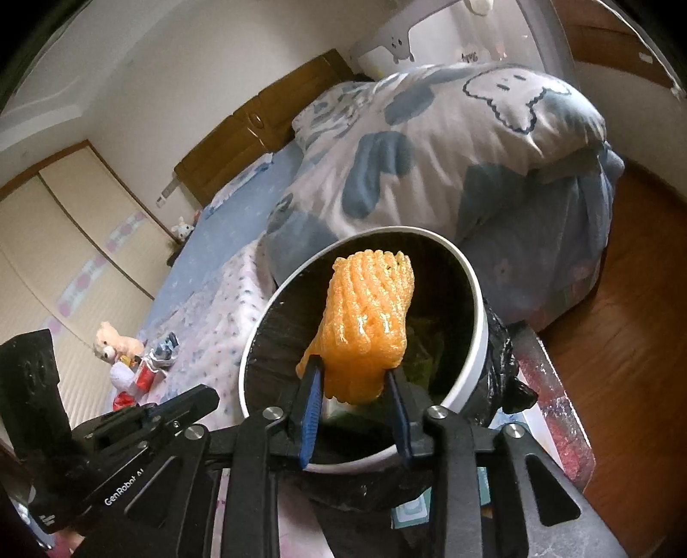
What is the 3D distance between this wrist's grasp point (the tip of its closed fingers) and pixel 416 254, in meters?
0.124

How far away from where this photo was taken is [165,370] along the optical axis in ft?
1.183

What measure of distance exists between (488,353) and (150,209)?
3074 millimetres

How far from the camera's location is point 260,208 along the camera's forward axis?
98.9 centimetres

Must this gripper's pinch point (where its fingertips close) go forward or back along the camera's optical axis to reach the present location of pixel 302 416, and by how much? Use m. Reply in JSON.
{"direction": "back", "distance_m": 0.053}

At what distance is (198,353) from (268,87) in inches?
89.16

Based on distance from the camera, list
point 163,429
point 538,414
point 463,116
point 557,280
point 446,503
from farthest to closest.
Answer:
1. point 557,280
2. point 538,414
3. point 463,116
4. point 163,429
5. point 446,503

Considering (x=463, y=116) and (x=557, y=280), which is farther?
(x=557, y=280)

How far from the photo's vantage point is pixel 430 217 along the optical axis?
28.5 cm

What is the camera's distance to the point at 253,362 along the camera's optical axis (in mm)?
227

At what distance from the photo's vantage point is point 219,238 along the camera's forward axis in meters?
1.089

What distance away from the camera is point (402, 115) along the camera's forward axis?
32.8 centimetres

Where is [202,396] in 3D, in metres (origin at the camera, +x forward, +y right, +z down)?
(0.150, -0.099, 0.069)

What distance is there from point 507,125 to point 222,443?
373 mm

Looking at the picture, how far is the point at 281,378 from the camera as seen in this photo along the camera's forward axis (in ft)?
0.792

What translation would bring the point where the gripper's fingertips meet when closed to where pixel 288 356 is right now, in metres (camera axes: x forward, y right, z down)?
(0.133, -0.064, 0.028)

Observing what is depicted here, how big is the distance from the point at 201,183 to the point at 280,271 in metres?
2.313

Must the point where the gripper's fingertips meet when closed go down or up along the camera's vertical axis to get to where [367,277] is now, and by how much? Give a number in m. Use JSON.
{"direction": "up", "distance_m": 0.045}

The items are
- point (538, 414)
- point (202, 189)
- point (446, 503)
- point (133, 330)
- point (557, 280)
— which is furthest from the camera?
point (202, 189)

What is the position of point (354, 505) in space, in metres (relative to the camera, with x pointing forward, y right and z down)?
(0.114, 0.002, 0.118)

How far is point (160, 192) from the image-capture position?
2020 millimetres

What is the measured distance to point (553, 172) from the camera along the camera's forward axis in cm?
25.3

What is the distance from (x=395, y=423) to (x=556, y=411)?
1.551 feet

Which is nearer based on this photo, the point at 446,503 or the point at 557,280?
the point at 446,503

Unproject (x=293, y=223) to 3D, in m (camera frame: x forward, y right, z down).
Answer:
(0.371, -0.082, -0.103)

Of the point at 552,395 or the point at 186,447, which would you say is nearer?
the point at 186,447

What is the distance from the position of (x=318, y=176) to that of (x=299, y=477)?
0.408 m
